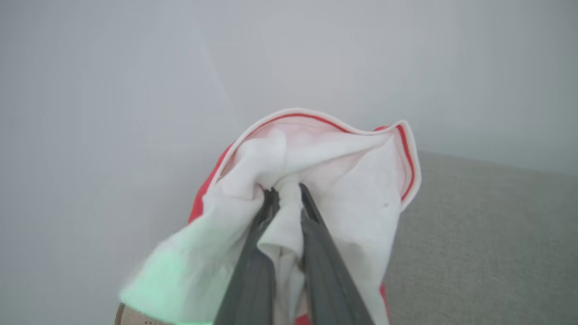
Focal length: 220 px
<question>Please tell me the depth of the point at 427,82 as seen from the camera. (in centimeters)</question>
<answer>39.2</answer>
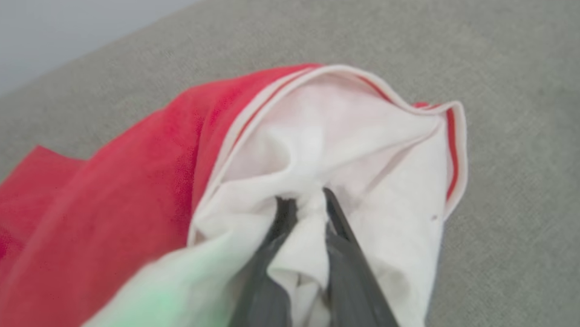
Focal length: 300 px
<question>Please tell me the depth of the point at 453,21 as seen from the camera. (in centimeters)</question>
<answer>26.7</answer>
